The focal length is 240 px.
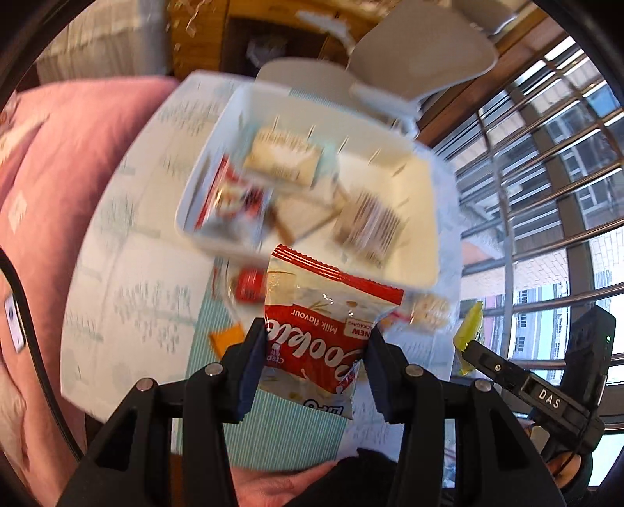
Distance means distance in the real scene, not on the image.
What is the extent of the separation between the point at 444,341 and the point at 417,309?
0.11m

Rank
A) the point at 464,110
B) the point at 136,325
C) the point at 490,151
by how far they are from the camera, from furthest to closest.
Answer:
1. the point at 464,110
2. the point at 490,151
3. the point at 136,325

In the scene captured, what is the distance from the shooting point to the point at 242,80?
0.38 metres

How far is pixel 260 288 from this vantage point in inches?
10.74

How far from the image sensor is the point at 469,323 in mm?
184

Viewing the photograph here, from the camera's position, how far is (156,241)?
276mm

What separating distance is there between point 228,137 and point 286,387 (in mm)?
326

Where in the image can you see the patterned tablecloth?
(128, 281)

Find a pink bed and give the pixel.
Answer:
(50, 164)

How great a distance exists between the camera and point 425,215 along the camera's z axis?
32.0 cm

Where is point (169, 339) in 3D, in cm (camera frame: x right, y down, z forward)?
(-17.7, 9.6, 25.5)

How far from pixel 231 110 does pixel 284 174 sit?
0.405ft

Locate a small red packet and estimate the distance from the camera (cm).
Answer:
[249,287], 27.0 cm

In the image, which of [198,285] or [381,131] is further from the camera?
[381,131]

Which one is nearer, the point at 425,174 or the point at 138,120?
the point at 425,174

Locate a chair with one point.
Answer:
(421,59)

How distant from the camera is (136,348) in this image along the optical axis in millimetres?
237

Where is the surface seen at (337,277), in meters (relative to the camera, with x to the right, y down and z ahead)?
(0.013, 0.007, 0.117)

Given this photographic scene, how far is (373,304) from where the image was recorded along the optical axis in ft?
0.37

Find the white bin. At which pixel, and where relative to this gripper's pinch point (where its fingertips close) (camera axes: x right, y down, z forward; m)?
(413, 254), offset (0.151, -0.049, 0.202)

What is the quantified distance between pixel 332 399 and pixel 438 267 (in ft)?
0.79

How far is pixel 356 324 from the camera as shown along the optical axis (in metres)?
0.11
